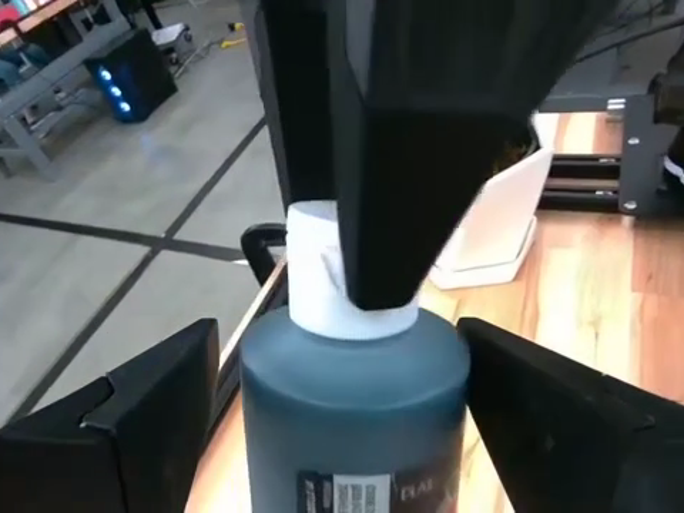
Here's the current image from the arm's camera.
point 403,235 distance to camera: 3.0 in
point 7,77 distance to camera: 111.7 in
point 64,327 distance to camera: 77.7 in
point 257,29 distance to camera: 3.7 in
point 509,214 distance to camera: 16.0 in
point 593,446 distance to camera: 2.7 in
